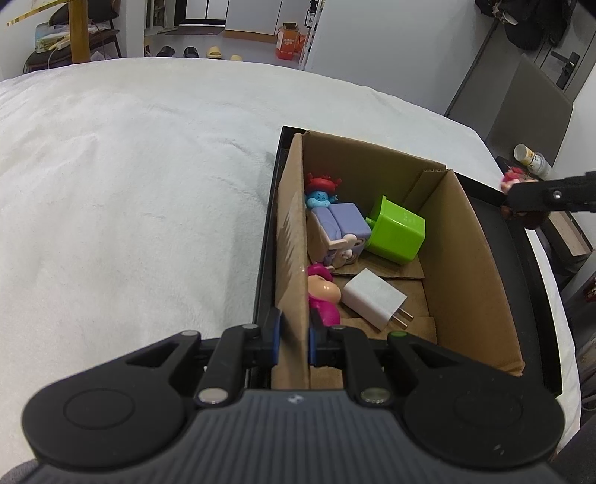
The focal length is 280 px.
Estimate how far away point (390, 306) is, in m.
0.218
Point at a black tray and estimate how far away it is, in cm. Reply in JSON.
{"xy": [510, 261], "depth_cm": 35.1}
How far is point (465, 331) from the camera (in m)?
0.196
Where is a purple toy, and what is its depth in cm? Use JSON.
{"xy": [341, 226], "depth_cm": 22.8}
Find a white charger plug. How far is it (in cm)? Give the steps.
Location: (374, 300)
Endpoints: (365, 320), (391, 285)
Size in the image = √((391 - 365)² + (320 - 285)²) = 44 px
Physical size ≈ 3.8 cm
Distance from the camera = focal length × physical size / size in the image = 280 × 3.8 / 44 = 24.2 cm
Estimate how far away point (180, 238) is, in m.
0.253
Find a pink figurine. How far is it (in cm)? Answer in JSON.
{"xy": [322, 294], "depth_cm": 20.4}
